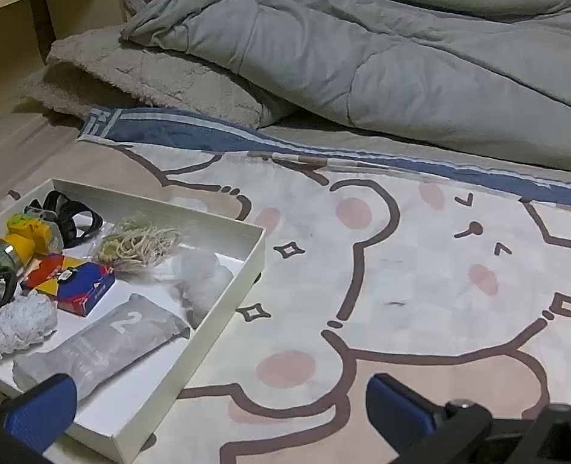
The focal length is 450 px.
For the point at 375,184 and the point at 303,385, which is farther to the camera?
the point at 375,184

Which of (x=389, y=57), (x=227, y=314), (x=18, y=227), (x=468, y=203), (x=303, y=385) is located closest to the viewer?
(x=303, y=385)

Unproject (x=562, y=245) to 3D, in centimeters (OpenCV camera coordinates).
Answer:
(33.9, 1.0, 47.2)

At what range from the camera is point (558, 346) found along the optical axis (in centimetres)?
36.8

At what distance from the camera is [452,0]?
0.837 m

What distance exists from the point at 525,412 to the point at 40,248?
52.4 centimetres

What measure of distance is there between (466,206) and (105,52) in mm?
632

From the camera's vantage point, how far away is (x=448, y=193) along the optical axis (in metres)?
0.529

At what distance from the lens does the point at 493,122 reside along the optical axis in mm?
659

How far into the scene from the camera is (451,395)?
338mm

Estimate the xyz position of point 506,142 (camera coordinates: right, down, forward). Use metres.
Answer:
(0.361, -0.149, 0.659)

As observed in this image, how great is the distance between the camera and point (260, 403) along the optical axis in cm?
34.0

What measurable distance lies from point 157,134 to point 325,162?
283mm

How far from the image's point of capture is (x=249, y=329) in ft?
1.344

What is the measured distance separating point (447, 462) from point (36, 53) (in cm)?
128.5

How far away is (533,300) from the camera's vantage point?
416 millimetres

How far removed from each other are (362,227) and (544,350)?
0.244 metres

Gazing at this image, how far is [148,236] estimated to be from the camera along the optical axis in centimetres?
46.8

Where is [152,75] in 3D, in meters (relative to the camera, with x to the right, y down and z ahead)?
(-0.215, -0.266, 0.701)

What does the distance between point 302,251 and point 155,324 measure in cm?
18.5

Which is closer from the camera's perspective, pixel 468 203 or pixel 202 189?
pixel 468 203

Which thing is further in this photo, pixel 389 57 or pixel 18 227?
pixel 389 57

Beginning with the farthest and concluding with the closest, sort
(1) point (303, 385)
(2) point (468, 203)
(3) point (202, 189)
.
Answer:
(3) point (202, 189) > (2) point (468, 203) > (1) point (303, 385)
